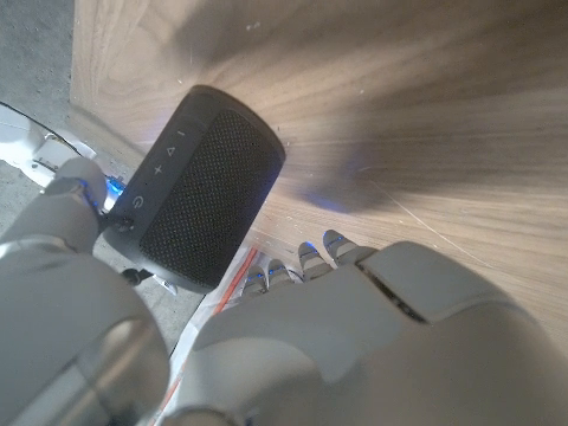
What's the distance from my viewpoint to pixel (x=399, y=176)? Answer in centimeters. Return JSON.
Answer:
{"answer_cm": 14.0}
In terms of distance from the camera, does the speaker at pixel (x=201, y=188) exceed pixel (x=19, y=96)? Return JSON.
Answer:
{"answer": false}
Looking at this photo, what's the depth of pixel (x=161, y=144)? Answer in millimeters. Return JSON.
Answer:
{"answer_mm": 150}
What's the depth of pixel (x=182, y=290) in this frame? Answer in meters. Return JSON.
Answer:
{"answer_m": 1.117}
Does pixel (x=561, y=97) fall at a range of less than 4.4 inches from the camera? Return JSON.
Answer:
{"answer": true}
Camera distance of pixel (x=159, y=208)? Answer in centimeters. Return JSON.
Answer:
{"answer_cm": 13.6}
